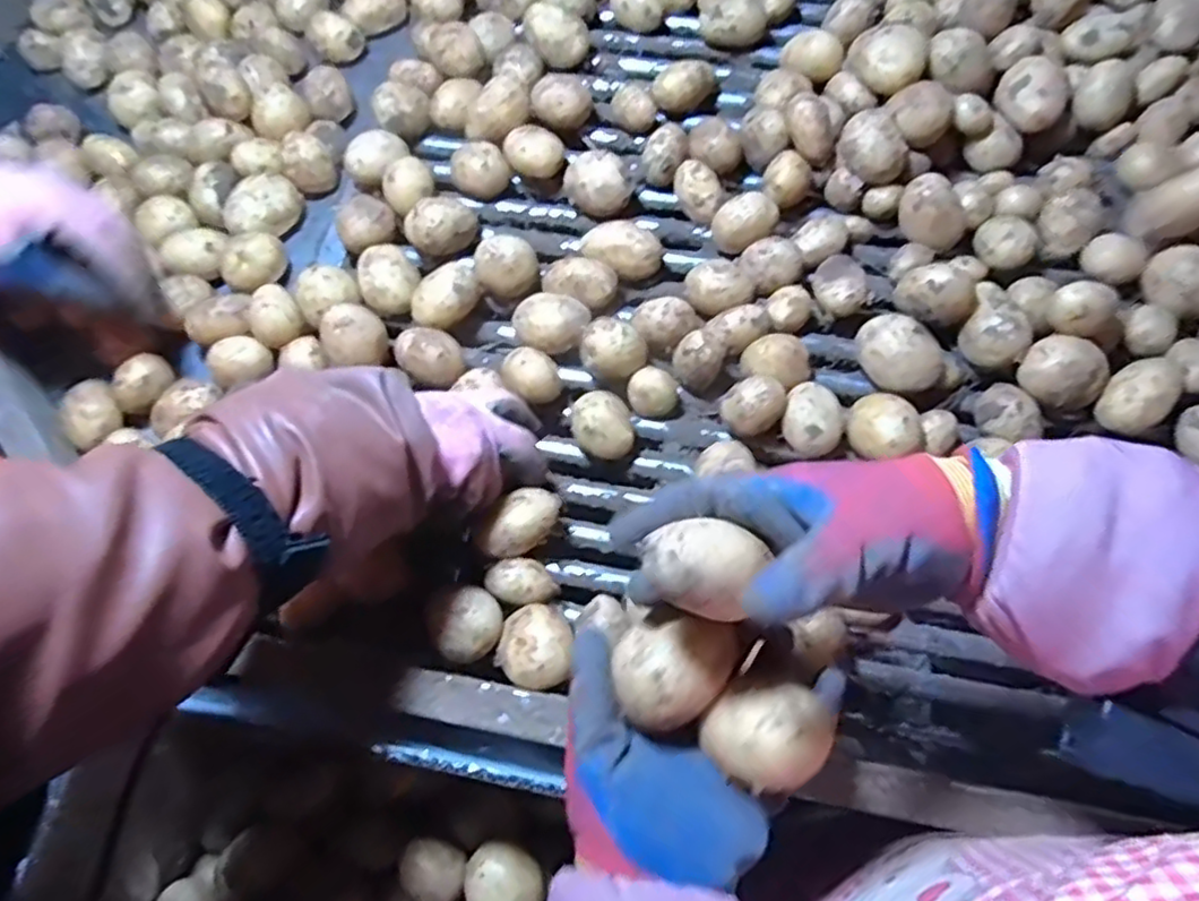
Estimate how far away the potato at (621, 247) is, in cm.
59.1
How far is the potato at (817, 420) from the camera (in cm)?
53.0
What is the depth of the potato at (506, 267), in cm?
59.1
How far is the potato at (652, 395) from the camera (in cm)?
55.1
